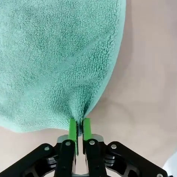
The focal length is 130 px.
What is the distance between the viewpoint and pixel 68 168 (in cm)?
7.8

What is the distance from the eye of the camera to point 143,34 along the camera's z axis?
0.442 ft

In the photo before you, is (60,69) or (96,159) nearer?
(96,159)

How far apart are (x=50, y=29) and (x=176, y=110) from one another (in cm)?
20.0

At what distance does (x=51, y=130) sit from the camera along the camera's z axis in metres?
0.189

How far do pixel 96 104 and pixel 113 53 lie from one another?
67 millimetres

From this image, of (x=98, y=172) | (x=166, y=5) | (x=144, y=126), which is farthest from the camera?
(x=144, y=126)

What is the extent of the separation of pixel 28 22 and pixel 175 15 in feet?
0.579

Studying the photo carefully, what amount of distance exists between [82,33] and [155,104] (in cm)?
12.8

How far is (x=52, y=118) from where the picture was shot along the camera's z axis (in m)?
0.169

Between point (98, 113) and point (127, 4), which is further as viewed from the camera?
point (98, 113)

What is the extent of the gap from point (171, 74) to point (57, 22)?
15.1 cm

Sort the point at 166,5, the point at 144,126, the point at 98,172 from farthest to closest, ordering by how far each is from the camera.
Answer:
the point at 144,126 → the point at 166,5 → the point at 98,172

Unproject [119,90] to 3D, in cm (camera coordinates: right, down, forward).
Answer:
(3.8, 0.2, 16.0)

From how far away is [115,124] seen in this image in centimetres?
17.8

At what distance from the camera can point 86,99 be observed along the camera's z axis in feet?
0.497

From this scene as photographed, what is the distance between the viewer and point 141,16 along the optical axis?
5.00 inches

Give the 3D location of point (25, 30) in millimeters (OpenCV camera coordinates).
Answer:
(-72, -68, 136)

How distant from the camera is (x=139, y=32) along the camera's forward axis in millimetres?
134

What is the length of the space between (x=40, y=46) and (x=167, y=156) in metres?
0.280

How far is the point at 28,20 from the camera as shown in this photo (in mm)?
132

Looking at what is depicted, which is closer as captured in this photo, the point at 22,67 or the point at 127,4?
the point at 127,4

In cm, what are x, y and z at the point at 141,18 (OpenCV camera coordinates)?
(6.0, -7.8, 12.8)
